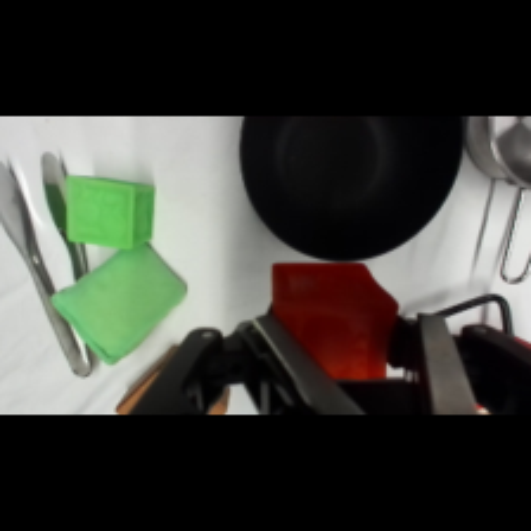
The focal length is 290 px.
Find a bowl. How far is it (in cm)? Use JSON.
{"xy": [352, 183], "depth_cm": 29.2}
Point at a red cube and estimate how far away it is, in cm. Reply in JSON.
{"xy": [333, 321], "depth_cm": 12.3}
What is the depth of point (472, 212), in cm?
30.6
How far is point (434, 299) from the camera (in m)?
0.33
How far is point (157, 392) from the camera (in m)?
0.08
